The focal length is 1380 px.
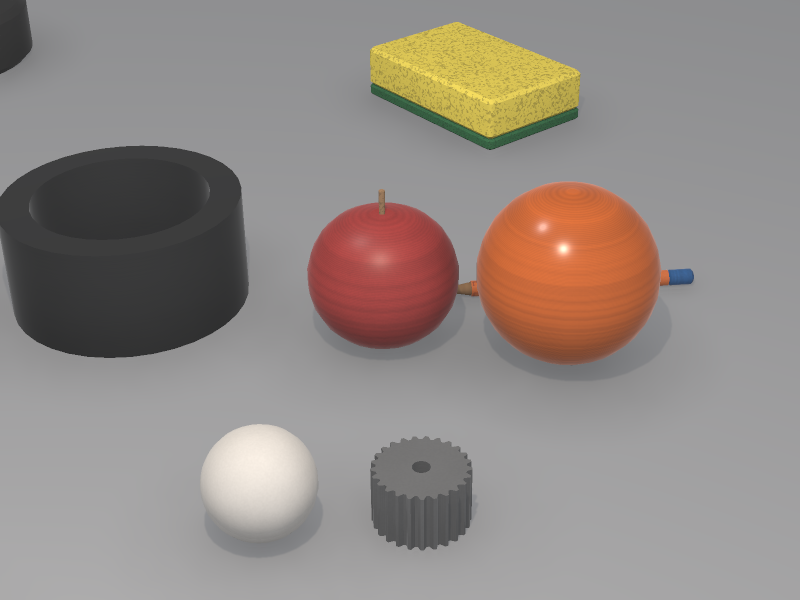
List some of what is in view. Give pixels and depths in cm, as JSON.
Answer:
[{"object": "ball", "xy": [568, 273], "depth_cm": 51.4}]

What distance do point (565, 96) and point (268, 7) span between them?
10.48 inches

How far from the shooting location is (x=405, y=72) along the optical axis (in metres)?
0.769

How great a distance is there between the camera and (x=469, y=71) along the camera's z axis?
756 mm

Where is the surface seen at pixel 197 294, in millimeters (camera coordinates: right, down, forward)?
(-83, -2, 569)

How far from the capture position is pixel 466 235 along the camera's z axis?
655 millimetres

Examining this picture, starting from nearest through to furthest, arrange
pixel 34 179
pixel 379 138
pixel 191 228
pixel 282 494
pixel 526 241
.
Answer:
pixel 282 494, pixel 526 241, pixel 191 228, pixel 34 179, pixel 379 138

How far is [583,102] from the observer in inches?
31.05

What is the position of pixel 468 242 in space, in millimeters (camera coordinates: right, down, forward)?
(32, -27, 649)

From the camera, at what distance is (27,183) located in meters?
0.599

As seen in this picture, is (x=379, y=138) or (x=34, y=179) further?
(x=379, y=138)

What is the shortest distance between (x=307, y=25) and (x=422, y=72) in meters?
0.170

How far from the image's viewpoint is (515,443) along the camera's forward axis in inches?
20.32

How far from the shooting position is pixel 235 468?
0.448m

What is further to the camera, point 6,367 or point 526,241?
point 6,367

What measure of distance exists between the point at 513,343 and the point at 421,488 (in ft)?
0.333

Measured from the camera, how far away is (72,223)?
622 mm

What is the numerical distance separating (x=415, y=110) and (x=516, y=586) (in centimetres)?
38.1
